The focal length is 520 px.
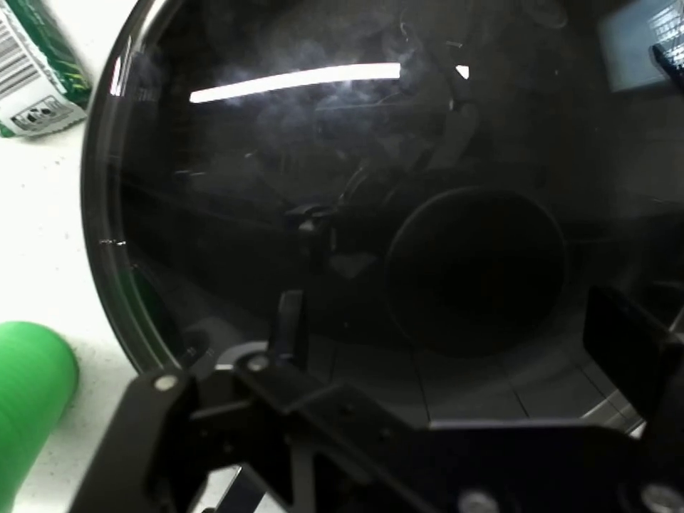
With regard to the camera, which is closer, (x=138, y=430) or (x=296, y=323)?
(x=138, y=430)

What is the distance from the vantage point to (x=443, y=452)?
0.08 meters

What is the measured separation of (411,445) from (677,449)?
0.129 feet

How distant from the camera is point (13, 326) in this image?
10.82 inches

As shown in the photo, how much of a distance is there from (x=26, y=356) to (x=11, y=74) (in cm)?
13.0

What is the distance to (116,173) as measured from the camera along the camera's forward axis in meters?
0.21

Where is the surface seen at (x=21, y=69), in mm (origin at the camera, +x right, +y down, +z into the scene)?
(-135, -79, 221)

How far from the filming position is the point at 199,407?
108 millimetres

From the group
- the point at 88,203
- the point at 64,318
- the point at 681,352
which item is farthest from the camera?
the point at 64,318

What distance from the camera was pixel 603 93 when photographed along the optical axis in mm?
247

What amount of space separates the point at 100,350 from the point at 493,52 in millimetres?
259

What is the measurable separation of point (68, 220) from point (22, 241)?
27 mm

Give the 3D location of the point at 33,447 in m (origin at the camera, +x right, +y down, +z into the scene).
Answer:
(-0.137, 0.085, 0.235)

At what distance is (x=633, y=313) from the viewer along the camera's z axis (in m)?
0.14

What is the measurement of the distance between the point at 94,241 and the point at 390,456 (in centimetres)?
17.5

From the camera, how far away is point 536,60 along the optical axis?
0.808 feet

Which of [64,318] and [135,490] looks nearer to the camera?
[135,490]

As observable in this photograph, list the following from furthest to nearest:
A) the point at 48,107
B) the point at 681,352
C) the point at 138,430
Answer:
the point at 48,107, the point at 681,352, the point at 138,430

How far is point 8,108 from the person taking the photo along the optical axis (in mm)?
227

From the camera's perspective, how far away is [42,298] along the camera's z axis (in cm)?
28.0

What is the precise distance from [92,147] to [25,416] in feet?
0.40

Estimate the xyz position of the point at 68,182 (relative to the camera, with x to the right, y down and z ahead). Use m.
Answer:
(-0.136, -0.037, 0.261)

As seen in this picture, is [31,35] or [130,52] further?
[31,35]
